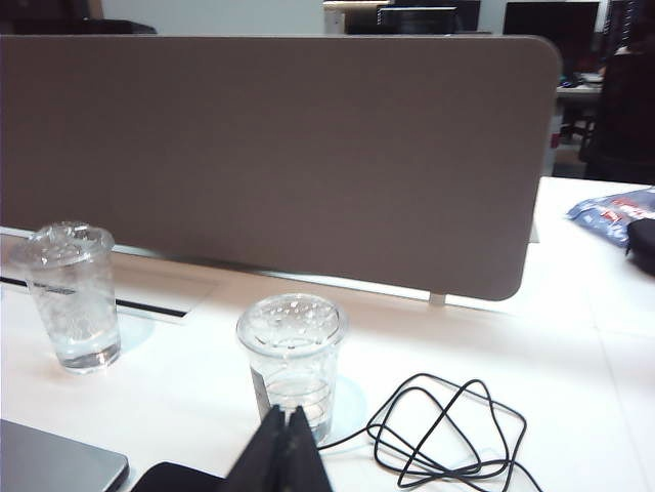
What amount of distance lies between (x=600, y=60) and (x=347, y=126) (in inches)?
149.69

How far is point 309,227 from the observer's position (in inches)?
25.64

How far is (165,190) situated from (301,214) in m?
0.220

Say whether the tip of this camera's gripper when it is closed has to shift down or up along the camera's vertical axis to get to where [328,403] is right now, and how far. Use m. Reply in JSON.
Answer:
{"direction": "down", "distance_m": 0.103}

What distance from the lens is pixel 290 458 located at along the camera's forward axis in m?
0.081

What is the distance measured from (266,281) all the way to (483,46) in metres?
0.434

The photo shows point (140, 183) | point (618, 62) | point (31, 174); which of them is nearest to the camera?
point (140, 183)

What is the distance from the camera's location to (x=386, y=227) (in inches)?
24.18

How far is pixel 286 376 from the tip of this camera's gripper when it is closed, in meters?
0.287

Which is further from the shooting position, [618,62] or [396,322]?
[618,62]

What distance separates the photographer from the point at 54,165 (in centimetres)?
75.0

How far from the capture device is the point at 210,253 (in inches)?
28.71

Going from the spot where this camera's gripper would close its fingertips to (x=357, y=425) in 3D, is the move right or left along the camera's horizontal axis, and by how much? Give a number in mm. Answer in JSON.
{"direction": "right", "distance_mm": 32}

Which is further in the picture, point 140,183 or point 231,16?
point 231,16

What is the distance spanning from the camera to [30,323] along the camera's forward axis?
24.13 inches

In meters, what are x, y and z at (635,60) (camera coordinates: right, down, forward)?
(1.635, -0.994, 2.523)

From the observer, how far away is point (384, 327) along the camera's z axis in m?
0.604

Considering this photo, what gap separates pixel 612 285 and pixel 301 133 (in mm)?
515

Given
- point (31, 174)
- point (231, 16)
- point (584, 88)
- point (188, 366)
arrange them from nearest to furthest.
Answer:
point (188, 366), point (31, 174), point (584, 88), point (231, 16)

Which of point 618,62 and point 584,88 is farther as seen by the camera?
point 584,88

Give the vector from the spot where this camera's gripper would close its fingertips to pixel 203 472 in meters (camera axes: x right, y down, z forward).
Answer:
(-0.102, 0.157, 0.304)

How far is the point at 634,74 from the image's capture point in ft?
8.348

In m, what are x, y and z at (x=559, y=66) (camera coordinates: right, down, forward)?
(0.234, -0.184, 0.484)

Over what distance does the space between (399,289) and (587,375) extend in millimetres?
265

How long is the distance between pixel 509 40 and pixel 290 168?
29.7cm

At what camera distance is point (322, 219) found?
25.17 inches

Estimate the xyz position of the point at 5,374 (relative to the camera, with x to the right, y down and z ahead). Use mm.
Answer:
(-366, 145, 520)
